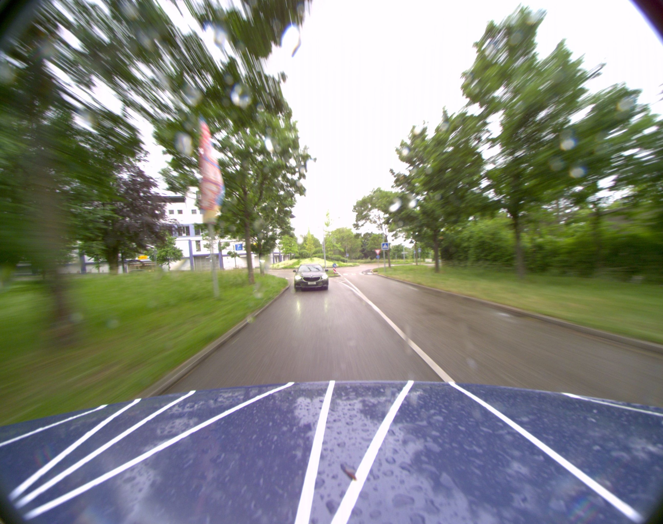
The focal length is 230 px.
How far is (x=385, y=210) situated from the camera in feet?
59.4

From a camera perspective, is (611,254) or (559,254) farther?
(559,254)

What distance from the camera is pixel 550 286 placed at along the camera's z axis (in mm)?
9379

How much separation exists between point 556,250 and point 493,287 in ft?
35.1

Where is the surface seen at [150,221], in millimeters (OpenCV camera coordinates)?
(-17884, -4238, 22788)

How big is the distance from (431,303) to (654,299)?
5709mm

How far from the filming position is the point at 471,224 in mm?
22228

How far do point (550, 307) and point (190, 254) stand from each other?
6885 centimetres

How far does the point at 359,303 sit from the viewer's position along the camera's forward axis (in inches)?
354

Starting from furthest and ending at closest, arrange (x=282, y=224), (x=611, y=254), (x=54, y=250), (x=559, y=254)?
(x=282, y=224)
(x=559, y=254)
(x=611, y=254)
(x=54, y=250)

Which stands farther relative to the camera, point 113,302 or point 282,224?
point 282,224

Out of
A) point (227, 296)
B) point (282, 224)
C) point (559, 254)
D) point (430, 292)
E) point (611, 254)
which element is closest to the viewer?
point (227, 296)

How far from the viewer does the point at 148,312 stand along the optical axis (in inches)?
253

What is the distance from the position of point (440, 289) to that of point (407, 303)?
306cm

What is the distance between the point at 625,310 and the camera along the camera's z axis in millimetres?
5273

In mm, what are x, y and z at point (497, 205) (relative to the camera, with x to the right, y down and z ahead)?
(6680, -2379, 9426)

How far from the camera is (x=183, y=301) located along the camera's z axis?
7924 millimetres

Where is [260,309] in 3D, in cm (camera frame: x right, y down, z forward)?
(-235, 144, 753)

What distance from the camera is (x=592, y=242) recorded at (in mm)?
13786

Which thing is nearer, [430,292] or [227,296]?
[227,296]

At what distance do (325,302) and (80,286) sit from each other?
1021 centimetres

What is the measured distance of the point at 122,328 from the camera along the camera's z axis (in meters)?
5.25

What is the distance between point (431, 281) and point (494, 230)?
1294cm
